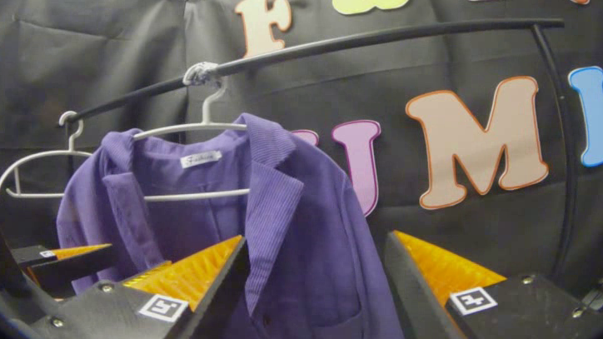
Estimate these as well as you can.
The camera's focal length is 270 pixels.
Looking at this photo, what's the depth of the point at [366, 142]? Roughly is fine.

0.63 meters

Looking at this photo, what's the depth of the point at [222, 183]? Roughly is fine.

0.35 meters

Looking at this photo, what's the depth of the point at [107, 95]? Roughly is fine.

0.60 meters

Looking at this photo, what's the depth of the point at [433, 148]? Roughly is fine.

0.55 meters

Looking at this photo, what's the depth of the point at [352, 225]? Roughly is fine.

0.39 meters

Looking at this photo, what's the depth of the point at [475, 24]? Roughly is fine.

0.23 meters

